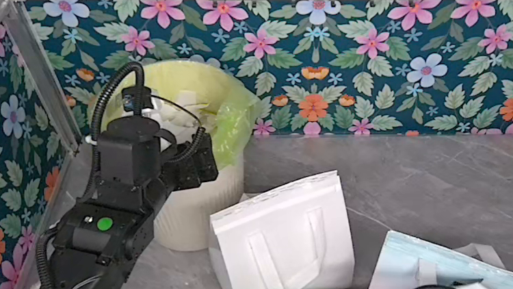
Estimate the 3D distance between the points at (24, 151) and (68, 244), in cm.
68.8
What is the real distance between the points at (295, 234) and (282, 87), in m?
0.444
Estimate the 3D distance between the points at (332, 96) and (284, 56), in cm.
15.5
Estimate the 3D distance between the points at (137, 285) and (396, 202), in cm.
57.6
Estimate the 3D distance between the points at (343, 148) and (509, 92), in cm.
40.6
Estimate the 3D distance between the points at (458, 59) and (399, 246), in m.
0.528
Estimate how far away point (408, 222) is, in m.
1.086
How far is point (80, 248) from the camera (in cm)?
49.6
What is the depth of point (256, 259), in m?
0.825
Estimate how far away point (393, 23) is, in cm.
103.4
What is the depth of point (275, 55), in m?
1.091
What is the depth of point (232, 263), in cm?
80.9
